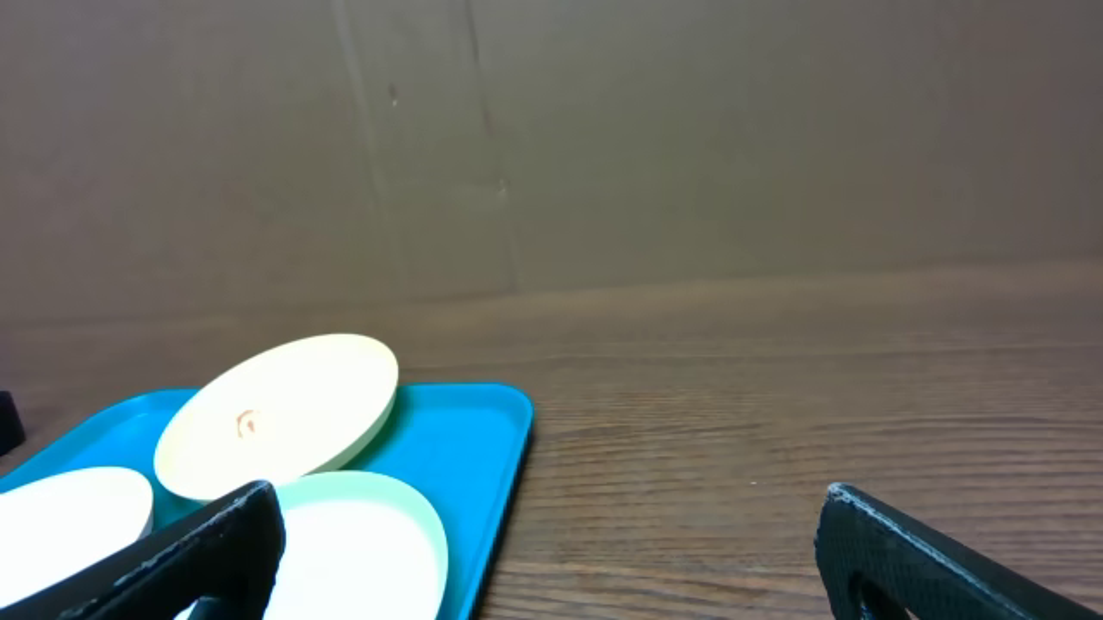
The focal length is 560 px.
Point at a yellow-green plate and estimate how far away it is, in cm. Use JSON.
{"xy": [283, 405], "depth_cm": 47.3}
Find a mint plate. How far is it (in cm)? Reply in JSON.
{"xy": [354, 534], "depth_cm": 33.8}
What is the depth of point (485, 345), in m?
0.55
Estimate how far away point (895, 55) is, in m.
0.49
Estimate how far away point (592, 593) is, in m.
0.29
